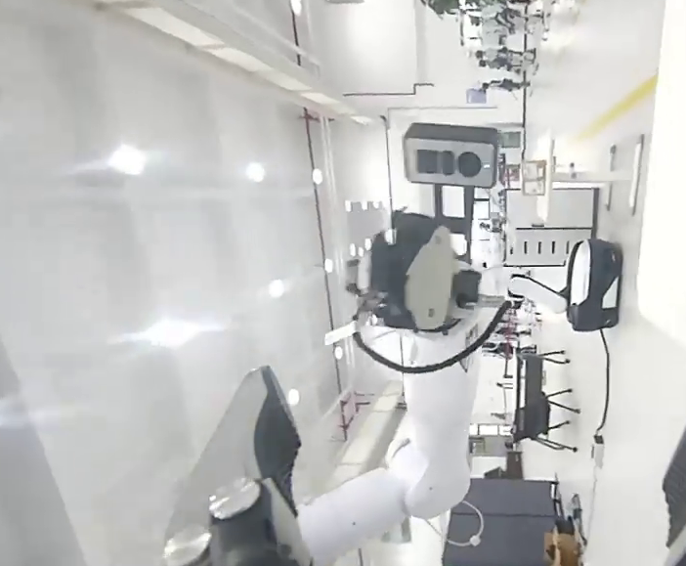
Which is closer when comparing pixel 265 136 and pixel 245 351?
pixel 245 351

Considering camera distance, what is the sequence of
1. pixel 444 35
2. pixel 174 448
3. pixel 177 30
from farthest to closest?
1. pixel 444 35
2. pixel 177 30
3. pixel 174 448

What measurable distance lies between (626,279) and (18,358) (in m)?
5.033

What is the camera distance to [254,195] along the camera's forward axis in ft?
23.383

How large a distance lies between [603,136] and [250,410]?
3.963 metres

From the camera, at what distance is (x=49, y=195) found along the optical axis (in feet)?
17.057

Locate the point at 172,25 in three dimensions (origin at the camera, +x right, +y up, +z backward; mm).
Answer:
(-1677, 2789, -6124)

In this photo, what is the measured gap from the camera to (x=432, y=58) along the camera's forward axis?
23.409ft

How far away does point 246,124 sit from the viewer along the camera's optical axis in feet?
23.859

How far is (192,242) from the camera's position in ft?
20.290

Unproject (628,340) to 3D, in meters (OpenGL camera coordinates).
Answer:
(1.818, -0.356, -2.398)

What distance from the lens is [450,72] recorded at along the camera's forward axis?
710.5 centimetres

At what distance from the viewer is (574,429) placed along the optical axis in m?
3.690

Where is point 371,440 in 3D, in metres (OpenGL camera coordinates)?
(0.484, -2.549, -7.015)

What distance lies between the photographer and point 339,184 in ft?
27.701

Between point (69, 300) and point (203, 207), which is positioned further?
point (203, 207)

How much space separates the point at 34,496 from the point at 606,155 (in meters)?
5.628

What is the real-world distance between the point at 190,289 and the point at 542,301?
432.8 cm

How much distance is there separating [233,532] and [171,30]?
7.068 meters

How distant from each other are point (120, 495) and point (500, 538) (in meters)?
3.819

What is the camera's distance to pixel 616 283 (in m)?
2.619

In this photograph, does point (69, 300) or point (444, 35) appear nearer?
point (69, 300)

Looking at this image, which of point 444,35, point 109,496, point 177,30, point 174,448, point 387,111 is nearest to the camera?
point 109,496
